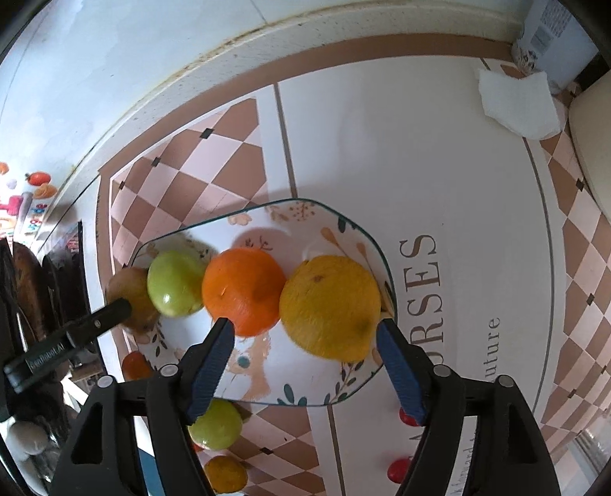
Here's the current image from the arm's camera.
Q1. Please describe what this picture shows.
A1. A robot gripper is above a table with a patterned plate holding a green fruit, an orange fruit and a large yellow fruit, with more fruit lying around it.

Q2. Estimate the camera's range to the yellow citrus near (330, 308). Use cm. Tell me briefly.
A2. From where the picture was taken, the yellow citrus near (330, 308) is about 11.9 centimeters away.

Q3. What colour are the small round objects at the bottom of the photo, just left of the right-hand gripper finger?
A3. They are red.

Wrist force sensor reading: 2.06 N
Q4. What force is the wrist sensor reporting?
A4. The wrist sensor is reporting 2.06 N.

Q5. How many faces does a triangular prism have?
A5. A triangular prism has five faces.

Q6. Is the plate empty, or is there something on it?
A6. The plate is not empty; it has fruit on it.

